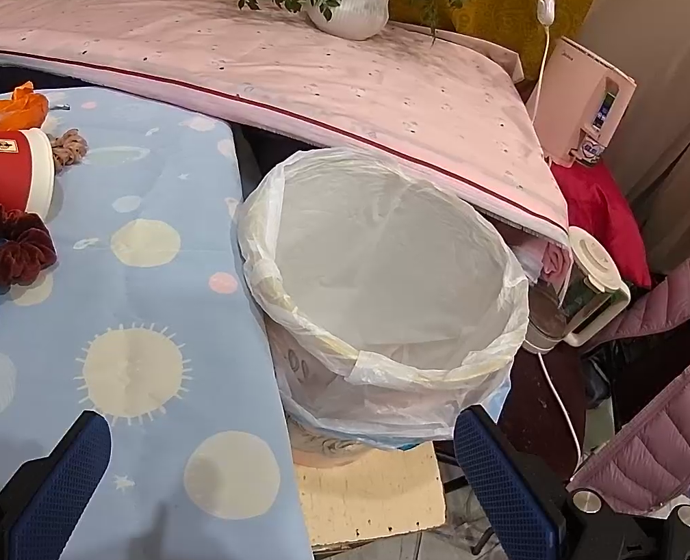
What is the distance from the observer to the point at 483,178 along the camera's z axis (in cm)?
44.4

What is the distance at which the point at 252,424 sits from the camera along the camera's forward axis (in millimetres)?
222

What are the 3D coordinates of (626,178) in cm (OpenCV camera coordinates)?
(81.9, -29.2, 100.1)

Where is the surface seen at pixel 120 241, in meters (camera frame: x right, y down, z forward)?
(-0.164, -0.030, 0.281)

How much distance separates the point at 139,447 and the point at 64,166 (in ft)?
0.920

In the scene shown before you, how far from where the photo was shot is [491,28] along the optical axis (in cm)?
83.8

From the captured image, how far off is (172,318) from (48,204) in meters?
0.145

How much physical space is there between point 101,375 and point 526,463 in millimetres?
222

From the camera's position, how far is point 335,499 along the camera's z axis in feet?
1.423

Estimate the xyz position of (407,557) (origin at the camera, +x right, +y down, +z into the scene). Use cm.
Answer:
(17.3, 65.5, 85.2)

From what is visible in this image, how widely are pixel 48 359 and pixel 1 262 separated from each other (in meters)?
0.072

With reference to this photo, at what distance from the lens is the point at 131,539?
0.520 ft

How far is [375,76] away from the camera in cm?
59.5

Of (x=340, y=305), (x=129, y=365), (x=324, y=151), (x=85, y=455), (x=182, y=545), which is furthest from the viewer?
(x=340, y=305)

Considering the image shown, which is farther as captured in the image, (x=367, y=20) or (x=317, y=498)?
(x=367, y=20)

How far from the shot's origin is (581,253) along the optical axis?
24.45 inches

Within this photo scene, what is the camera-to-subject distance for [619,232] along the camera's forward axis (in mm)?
738

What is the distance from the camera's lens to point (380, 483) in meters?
0.462

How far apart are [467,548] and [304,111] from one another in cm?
104.9

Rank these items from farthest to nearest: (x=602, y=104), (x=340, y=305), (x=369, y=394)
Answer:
(x=602, y=104) > (x=340, y=305) > (x=369, y=394)

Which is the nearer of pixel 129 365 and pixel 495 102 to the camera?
pixel 129 365

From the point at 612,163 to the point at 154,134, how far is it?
113.7 cm

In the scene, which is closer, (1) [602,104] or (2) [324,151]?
(2) [324,151]
